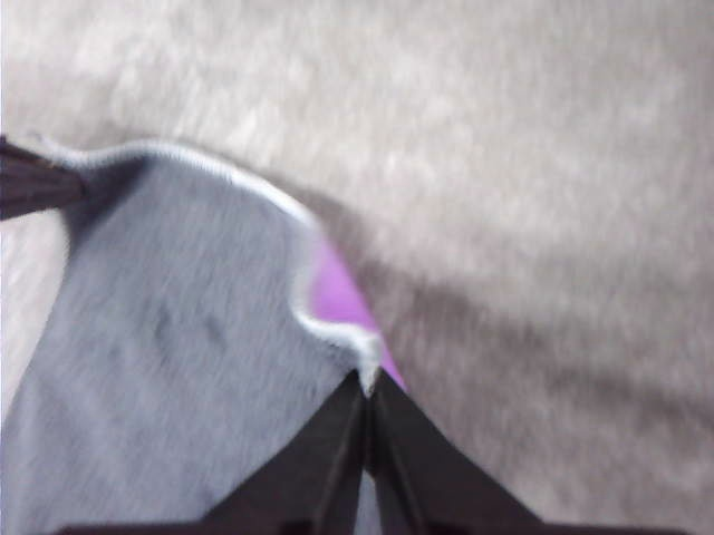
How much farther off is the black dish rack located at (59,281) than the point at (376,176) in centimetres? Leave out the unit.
Not found
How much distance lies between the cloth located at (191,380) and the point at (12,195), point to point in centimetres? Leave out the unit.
12
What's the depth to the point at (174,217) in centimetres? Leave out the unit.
22
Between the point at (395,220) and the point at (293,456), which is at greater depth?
point at (395,220)
